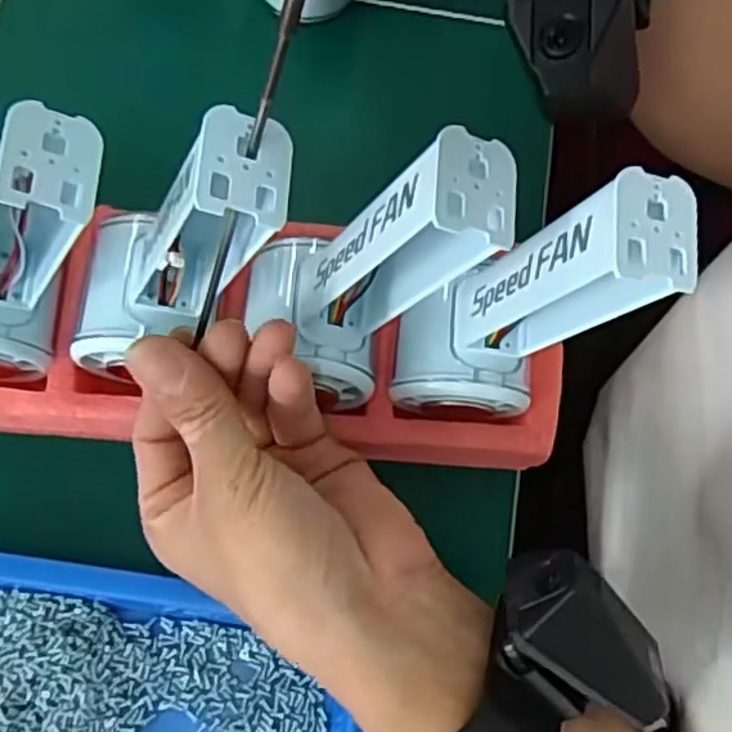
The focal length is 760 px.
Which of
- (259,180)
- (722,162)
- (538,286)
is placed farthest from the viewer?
(722,162)

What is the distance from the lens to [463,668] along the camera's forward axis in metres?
0.245

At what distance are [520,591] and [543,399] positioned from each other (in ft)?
0.307

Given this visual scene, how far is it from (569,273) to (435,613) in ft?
0.386

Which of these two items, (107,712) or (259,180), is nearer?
(259,180)

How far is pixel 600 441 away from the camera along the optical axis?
40.1 cm

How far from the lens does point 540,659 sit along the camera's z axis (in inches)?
9.49

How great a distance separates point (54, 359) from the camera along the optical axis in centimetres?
30.4

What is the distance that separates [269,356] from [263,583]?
0.072 meters

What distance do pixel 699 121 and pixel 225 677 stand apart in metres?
0.302

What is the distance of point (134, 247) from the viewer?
291mm

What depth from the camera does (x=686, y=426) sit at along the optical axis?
0.338 meters

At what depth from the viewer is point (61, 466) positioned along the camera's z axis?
1.207 feet

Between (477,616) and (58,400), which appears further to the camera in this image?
(58,400)

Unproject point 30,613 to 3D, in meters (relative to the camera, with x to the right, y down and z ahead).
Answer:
(-0.135, 0.099, 0.298)

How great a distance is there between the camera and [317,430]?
0.938 ft

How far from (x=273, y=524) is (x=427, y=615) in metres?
0.060

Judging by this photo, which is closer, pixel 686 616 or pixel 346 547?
pixel 346 547

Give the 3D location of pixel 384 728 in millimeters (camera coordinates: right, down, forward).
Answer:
(6, 116, 237)

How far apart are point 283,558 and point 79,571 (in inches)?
4.40

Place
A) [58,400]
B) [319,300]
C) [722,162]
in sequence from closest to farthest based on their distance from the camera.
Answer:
[319,300] < [58,400] < [722,162]

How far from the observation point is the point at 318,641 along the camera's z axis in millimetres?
233

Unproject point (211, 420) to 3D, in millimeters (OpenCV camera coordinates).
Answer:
(-51, 18, 245)
